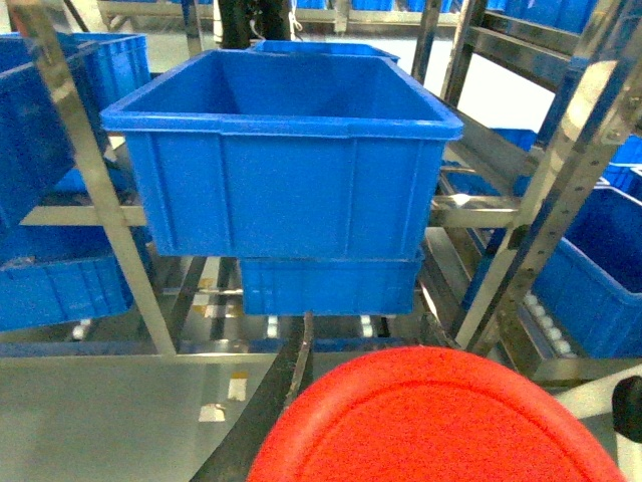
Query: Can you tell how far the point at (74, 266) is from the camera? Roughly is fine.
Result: 86cm
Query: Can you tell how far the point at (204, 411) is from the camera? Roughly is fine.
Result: 109cm
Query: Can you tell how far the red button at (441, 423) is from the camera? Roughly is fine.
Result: 7cm
